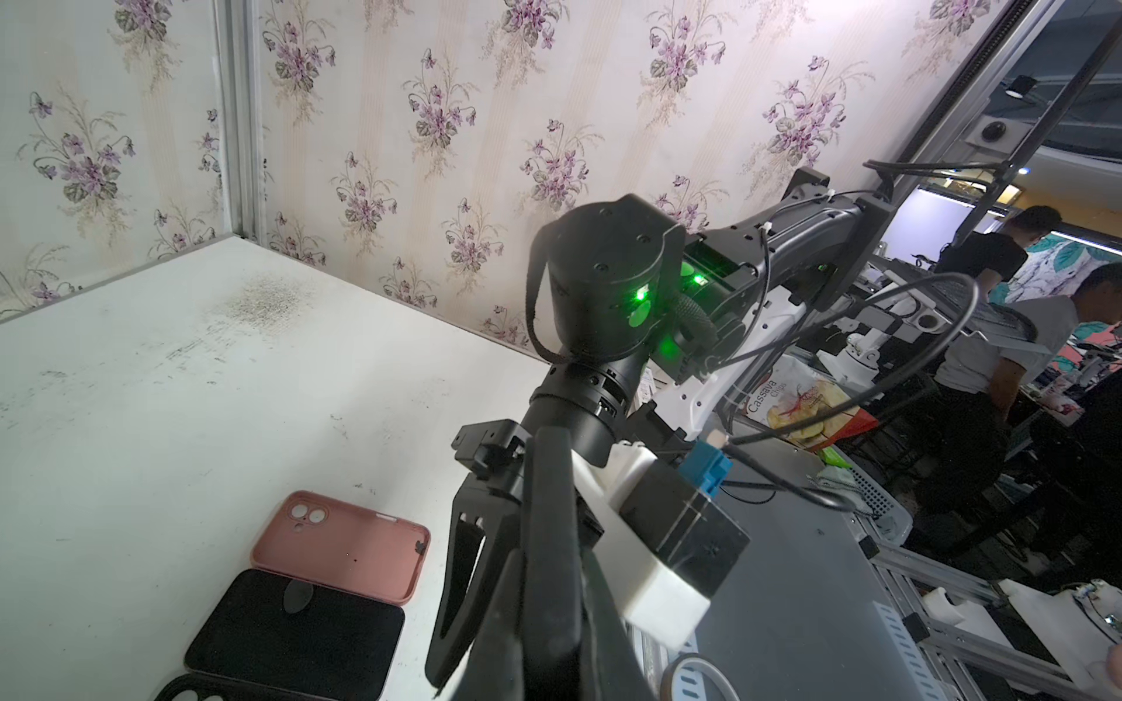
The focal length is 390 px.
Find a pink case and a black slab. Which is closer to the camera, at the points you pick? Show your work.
Pink case: at (340, 546), depth: about 38.9 cm
Black slab: at (297, 630), depth: about 32.6 cm
Depths: 32.6 < 38.9
Closer to the camera: black slab
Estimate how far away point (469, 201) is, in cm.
72.8
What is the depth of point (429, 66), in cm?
63.2
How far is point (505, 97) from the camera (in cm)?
64.4
